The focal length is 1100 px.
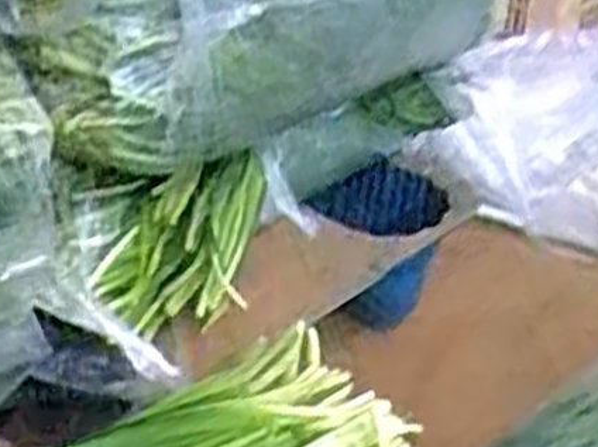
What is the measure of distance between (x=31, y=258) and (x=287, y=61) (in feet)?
0.930

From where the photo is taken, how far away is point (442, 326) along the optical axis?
45.37 inches

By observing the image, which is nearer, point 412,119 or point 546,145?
point 412,119

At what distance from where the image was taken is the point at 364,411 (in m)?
0.730

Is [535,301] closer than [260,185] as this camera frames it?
No

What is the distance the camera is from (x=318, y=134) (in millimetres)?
1026

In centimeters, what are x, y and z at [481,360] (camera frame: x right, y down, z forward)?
(18.7, 14.0, 113.7)

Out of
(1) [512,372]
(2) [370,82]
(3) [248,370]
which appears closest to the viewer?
(3) [248,370]

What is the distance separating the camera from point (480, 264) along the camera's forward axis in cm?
121.2

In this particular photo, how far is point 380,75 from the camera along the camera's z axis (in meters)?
1.032

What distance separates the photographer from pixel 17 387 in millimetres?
830

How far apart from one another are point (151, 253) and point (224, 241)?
11.3cm

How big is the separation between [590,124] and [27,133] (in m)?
0.820

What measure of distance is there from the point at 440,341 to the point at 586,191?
27.3cm

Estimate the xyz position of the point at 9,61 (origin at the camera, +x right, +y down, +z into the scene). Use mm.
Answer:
(-207, -116, 774)

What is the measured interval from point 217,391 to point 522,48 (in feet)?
2.418

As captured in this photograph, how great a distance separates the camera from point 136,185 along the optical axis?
2.795 feet

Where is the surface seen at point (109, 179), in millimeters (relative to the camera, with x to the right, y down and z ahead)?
(-149, -34, 855)

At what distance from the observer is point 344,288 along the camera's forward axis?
0.980 meters

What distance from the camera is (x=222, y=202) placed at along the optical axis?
0.923 meters

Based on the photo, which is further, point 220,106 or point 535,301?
point 535,301

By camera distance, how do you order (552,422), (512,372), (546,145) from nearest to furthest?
(552,422) < (512,372) < (546,145)

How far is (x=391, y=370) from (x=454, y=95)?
0.994 feet
